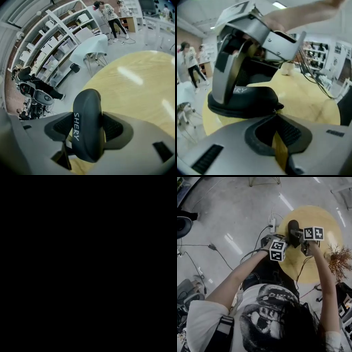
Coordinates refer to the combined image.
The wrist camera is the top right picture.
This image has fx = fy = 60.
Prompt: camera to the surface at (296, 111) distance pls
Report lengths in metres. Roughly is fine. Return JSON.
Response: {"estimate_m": 0.12}

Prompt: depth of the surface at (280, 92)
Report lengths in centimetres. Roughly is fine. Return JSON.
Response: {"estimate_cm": 19}

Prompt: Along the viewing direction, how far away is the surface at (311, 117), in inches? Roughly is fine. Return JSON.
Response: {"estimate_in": 4}

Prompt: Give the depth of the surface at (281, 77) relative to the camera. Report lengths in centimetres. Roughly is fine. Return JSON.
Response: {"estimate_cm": 31}

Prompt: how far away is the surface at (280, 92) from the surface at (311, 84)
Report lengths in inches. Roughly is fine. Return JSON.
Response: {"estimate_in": 8}

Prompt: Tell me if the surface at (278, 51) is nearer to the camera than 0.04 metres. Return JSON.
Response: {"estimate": false}

